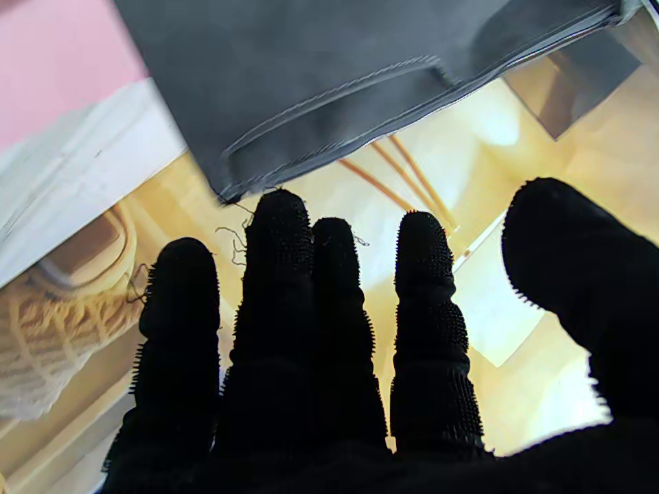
Input: Distance from the point at (576, 377) to the point at (527, 316) in metres? Digits only.
Output: 0.129
Input: At which pixel can you see the pink sheet, and how far away, in metres? Write "n/a" for anything that's not in the picture.
Output: (5, 90), 0.234 m
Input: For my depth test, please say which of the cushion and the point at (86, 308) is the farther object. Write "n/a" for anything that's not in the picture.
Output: n/a
